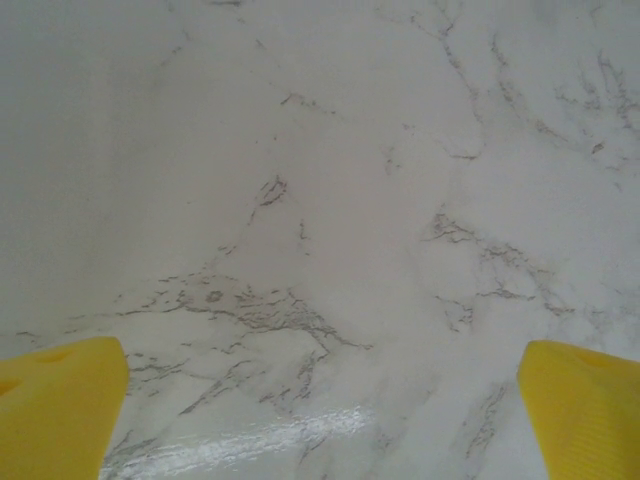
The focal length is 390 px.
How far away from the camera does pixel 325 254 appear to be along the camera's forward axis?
0.525 ft

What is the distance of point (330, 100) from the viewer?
162 millimetres

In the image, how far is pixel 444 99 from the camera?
191mm

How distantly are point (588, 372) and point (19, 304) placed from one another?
0.474 feet

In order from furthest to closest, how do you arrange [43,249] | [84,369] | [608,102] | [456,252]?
[608,102], [456,252], [43,249], [84,369]

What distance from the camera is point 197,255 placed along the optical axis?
0.14 metres

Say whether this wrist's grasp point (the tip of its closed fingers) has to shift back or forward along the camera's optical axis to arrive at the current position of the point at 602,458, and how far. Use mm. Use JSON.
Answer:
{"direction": "back", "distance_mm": 27}

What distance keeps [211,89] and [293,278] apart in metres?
0.08

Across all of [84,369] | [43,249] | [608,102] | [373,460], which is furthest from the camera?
[608,102]

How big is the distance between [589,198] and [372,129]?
168 mm

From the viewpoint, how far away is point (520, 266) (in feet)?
0.71

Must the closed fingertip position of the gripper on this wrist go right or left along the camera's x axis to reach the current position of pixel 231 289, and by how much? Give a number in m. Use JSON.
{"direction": "left", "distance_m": 0.033}

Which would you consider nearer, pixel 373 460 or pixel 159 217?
pixel 159 217

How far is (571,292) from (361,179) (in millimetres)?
163

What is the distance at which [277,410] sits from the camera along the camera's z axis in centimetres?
15.0

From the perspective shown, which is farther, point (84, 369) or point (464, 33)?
point (464, 33)

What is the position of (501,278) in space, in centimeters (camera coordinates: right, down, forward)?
(9.8, 2.1, 20.8)

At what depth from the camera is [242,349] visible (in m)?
0.14

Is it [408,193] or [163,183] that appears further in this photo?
[408,193]

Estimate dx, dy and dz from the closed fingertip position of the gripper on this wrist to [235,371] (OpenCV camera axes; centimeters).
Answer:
(-3.1, 1.9, 4.8)

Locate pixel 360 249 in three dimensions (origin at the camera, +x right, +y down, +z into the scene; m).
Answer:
(0.018, 0.005, 0.168)

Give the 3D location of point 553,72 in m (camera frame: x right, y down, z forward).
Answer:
(0.139, -0.098, 0.230)

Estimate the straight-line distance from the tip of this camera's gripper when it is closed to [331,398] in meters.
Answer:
0.07

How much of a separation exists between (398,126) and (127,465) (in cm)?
16.7

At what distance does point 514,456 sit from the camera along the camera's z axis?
212 millimetres

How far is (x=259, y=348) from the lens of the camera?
147mm

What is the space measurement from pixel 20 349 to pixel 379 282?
0.13 m
